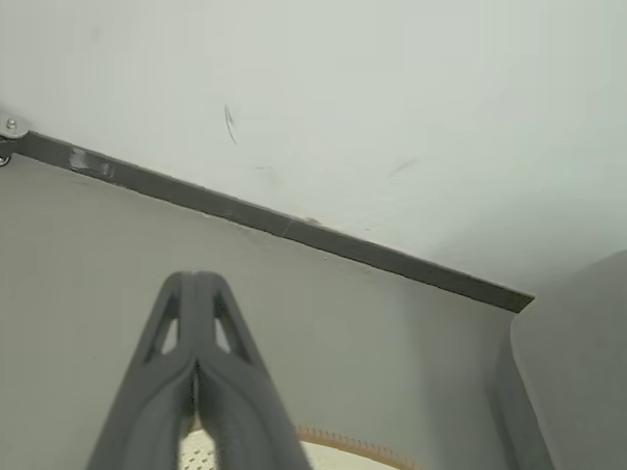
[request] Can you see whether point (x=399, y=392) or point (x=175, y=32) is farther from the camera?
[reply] Point (x=399, y=392)
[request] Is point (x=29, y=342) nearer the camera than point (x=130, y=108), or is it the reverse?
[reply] Point (x=29, y=342)
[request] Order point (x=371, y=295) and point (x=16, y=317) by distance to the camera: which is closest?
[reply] Point (x=16, y=317)
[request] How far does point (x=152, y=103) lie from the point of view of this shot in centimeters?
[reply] Approximately 75.8 cm
